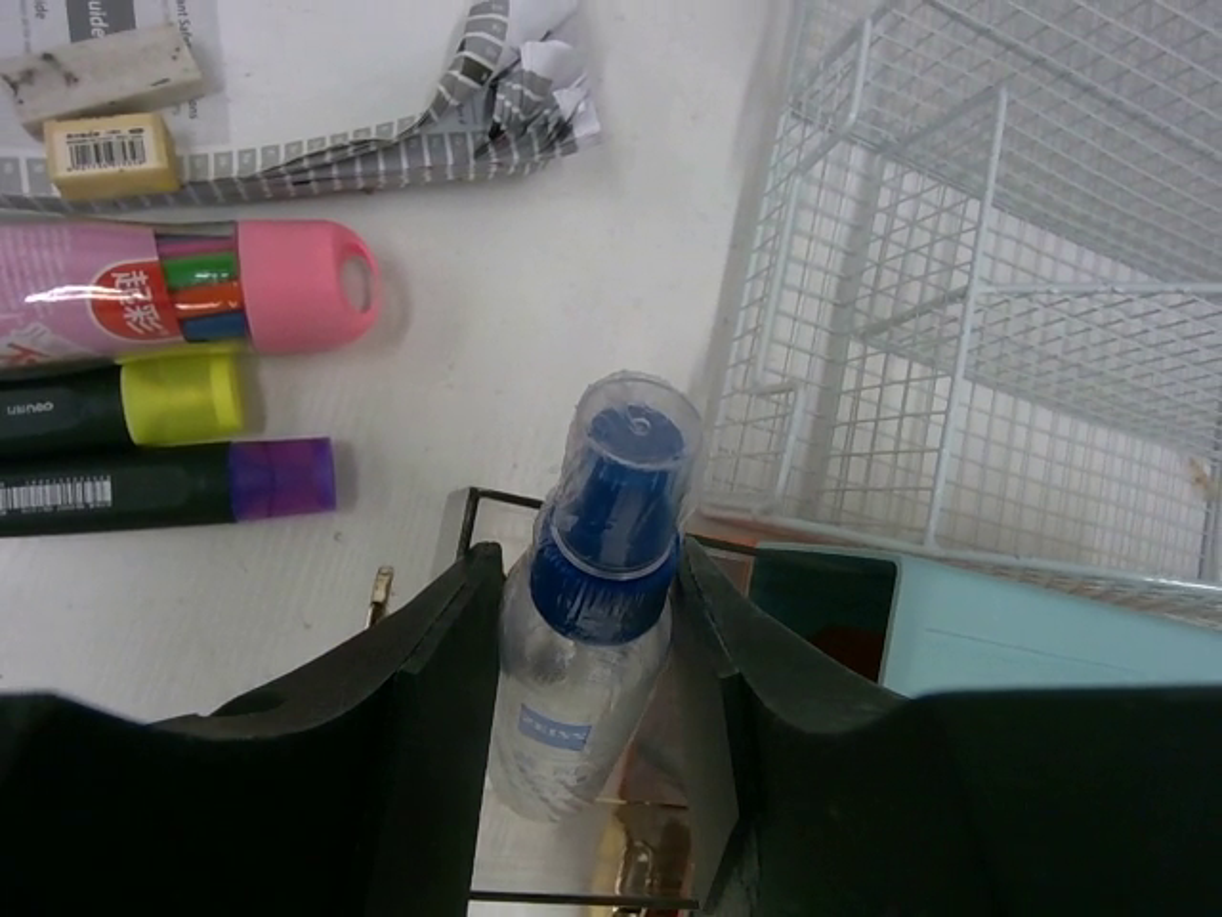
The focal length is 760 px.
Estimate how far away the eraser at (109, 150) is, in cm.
22.8
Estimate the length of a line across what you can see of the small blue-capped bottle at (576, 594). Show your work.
True size ≈ 3.0 cm
Opposite edges: (507, 584), (668, 609)
Size in pixels = sqrt((668 - 507)^2 + (609 - 584)^2) = 163 px
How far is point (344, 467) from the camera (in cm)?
27.3
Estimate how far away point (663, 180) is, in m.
0.317
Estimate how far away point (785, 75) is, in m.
0.338
